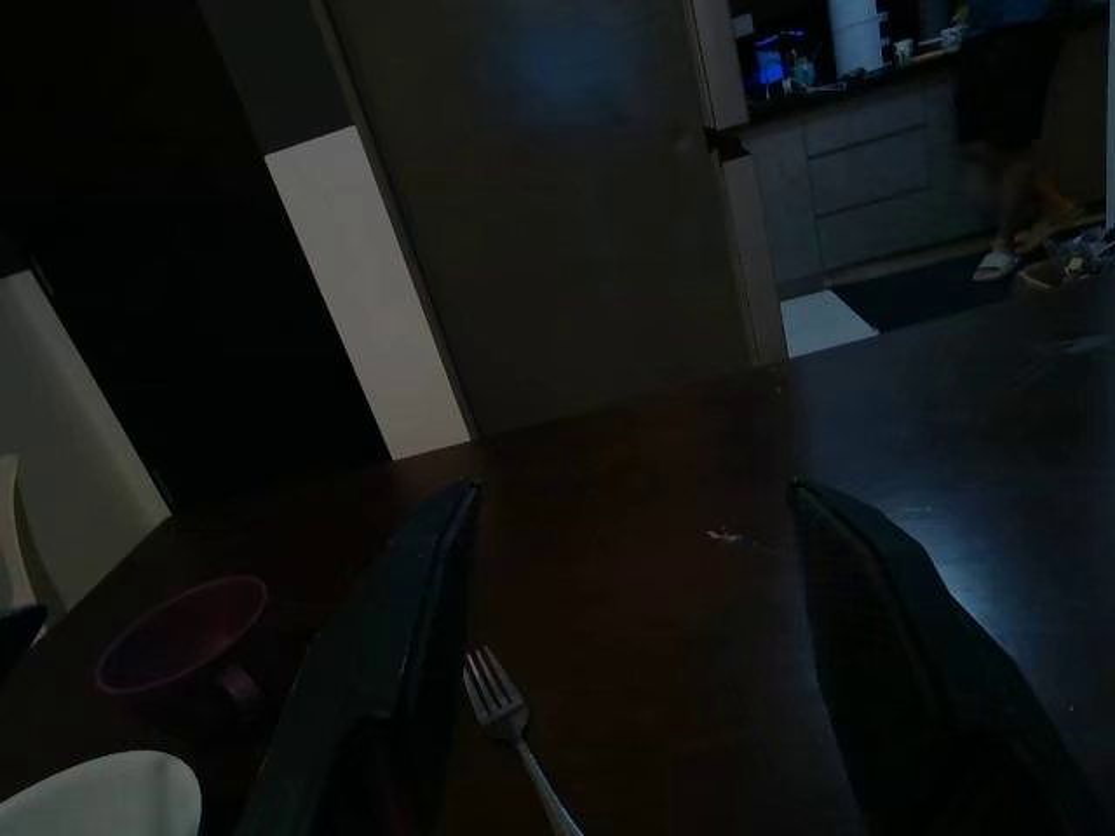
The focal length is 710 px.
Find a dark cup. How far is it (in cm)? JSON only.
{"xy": [176, 683], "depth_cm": 35.2}
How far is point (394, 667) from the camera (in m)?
0.069
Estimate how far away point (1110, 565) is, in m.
0.311
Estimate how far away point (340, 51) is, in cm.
93.9
